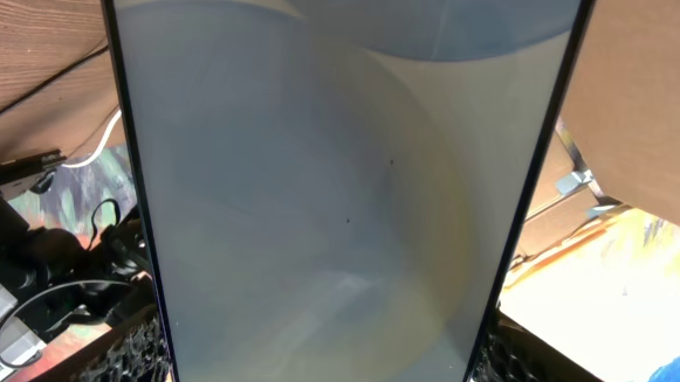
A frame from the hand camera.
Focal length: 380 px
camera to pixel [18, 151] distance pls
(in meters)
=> 0.478 meters
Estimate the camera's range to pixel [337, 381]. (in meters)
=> 0.096 meters
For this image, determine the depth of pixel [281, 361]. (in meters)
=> 0.092 meters
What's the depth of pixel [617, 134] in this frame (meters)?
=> 0.703 meters
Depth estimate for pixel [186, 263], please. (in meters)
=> 0.081 meters
